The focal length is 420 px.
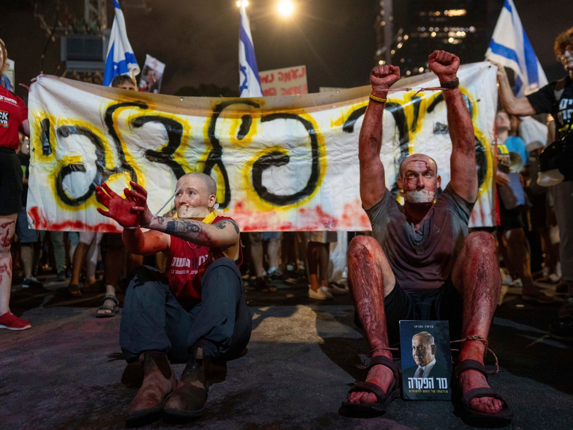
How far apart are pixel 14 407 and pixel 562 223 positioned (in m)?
3.89

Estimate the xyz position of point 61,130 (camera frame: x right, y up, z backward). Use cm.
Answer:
(-206, 77, -377)

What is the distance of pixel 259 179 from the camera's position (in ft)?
12.7

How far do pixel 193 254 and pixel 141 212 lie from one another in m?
0.53

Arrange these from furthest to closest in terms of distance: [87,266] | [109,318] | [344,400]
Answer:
[87,266]
[109,318]
[344,400]

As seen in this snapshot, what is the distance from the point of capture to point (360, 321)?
1.93 metres

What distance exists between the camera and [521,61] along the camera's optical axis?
5226mm

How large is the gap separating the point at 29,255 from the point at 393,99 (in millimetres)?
4903

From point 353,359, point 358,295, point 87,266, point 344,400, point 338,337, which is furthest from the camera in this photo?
point 87,266

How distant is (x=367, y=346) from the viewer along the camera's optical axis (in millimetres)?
2583

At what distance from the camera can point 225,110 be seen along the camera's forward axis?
3999mm

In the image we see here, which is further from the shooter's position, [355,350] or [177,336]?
[355,350]

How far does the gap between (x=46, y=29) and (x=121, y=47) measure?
12236 mm

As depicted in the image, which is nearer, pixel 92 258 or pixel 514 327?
pixel 514 327

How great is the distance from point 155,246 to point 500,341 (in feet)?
7.29

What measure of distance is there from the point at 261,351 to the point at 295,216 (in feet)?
5.23

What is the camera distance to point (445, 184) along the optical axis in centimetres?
376

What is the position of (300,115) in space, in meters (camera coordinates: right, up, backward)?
(0.13, 0.94, -3.97)

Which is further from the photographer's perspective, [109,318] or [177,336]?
[109,318]

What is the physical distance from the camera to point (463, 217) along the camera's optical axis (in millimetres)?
2247

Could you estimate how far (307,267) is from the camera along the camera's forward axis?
486 cm

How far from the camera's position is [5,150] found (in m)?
3.09

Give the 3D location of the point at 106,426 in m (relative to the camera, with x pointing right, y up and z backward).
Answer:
(-0.64, -0.75, -1.47)
